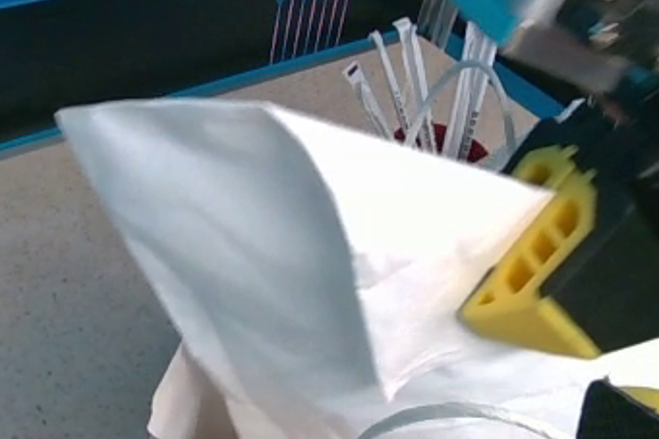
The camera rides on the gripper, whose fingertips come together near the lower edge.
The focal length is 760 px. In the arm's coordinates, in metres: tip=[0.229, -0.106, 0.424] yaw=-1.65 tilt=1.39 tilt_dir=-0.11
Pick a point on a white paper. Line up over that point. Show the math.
White paper: pixel (288, 244)
Spot straight below the gripper: below the picture
Gap right in the picture ≈ 0.020 m
Gap up in the picture ≈ 0.111 m
Picture right, in the arm's axes = (cos(yaw), sin(yaw)) = (cos(-1.65), sin(-1.65)) = (-0.079, -0.997)
Picture up, in the arm's axes = (-sin(yaw), cos(yaw)) = (0.997, -0.079)
Move = gap right × picture right + gap up × picture up = 0.020 × (-0.079, -0.997) + 0.111 × (0.997, -0.079) = (0.109, -0.029) m
New position = tip + move = (0.229, -0.106) + (0.109, -0.029) = (0.338, -0.135) m
Distance to move = √(0.109² + (-0.029)²) = 0.113 m
Already lined up (within 0.02 m)? 0.113 ≥ 0.02, so no
